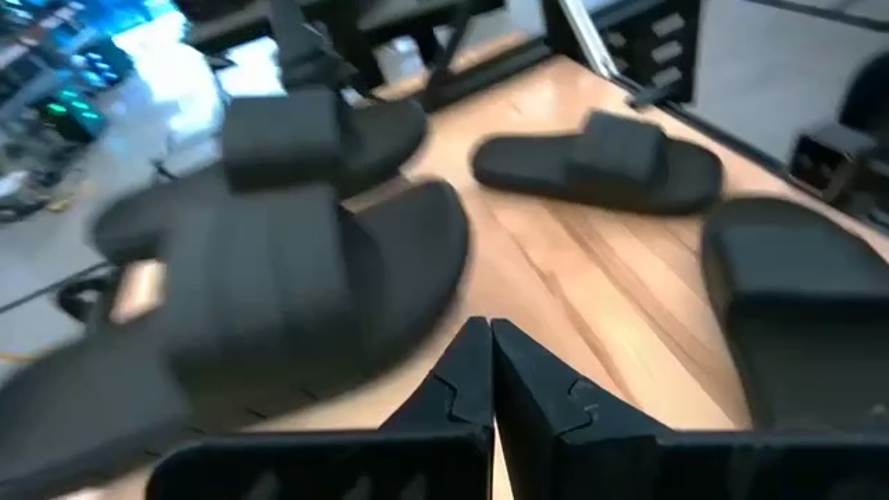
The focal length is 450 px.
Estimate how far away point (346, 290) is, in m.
0.195
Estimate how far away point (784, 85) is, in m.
1.754
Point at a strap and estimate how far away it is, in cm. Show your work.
Position in the image: (618, 154)
Endpoints: (575, 145), (662, 151)
Apparent size = √((662 − 575)² + (151 − 145)²) = 87 px
Real size ≈ 7.8 cm
Distance from the camera = focal length × real size / apparent size = 450 × 7.8 / 87 = 40.3 cm
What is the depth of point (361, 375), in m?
0.207
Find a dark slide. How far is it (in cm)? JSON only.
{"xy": [297, 311], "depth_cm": 18.9}
